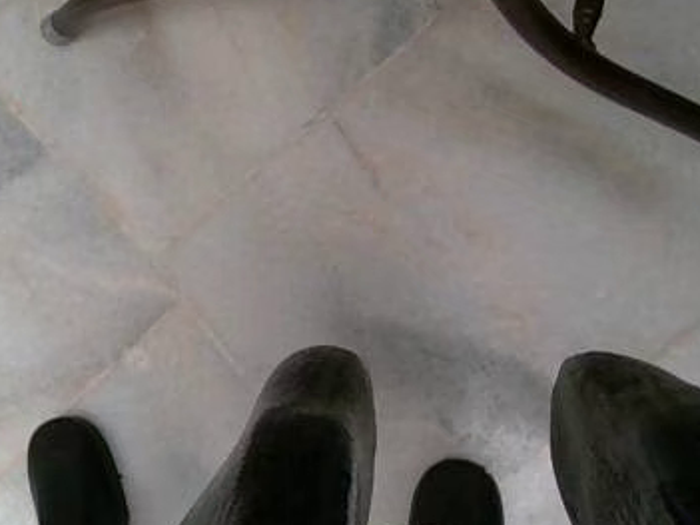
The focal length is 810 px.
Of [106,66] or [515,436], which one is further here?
[106,66]

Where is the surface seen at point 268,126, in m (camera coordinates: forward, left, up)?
(0.695, 0.069, 0.114)

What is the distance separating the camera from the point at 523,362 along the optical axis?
2.084ft

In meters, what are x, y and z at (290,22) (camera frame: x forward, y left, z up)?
(0.709, 0.051, 0.204)

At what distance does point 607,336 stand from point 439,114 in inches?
8.85

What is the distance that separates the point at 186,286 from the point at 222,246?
0.148 ft

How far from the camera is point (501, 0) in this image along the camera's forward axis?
0.471 metres

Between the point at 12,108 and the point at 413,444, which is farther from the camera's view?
the point at 12,108

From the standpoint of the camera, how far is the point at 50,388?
0.678 meters

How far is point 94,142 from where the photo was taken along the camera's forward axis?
71.3cm

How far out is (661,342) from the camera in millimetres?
625

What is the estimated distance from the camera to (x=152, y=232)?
27.21 inches

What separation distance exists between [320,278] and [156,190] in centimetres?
16.3

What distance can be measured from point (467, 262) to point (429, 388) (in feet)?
0.347

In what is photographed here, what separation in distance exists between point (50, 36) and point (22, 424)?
0.345 meters

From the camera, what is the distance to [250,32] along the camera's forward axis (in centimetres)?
71.3

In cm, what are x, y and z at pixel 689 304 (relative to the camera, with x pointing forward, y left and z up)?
(62.8, -26.4, -3.4)

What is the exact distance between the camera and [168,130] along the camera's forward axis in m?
0.706

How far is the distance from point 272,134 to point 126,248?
15.8cm

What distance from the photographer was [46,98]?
728 mm
